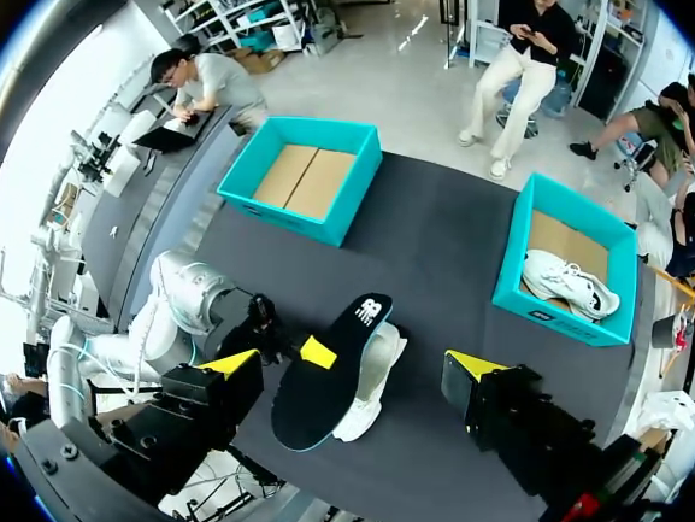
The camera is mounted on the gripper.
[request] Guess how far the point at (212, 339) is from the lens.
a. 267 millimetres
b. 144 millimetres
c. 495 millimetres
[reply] a
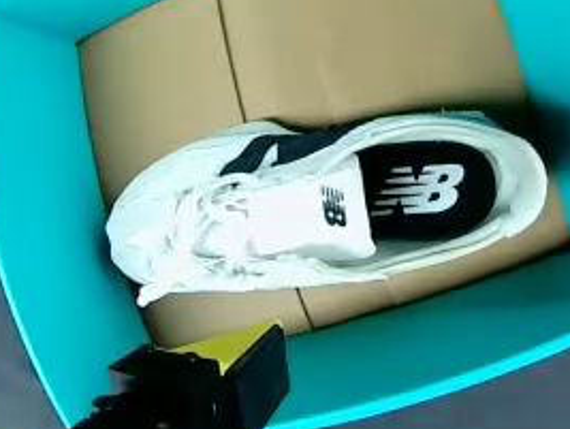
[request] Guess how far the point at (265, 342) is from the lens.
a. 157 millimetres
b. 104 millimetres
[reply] b
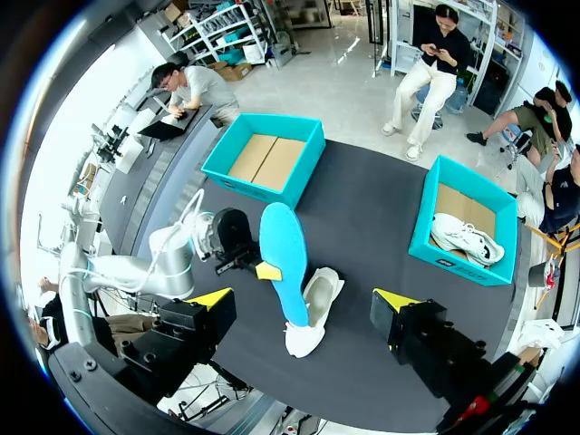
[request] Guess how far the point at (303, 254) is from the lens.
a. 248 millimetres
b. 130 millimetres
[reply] a
